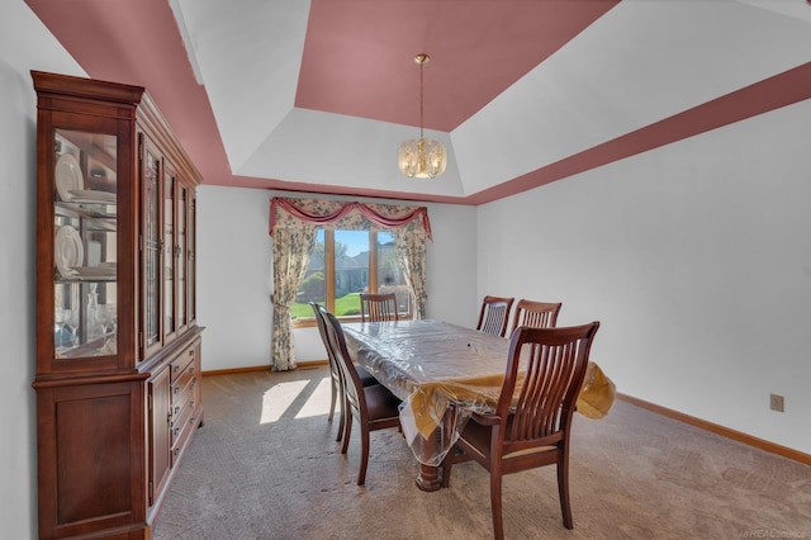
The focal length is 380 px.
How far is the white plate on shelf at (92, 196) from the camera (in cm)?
175.0
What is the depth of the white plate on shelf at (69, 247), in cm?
170.6
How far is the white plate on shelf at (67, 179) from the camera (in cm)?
170.2
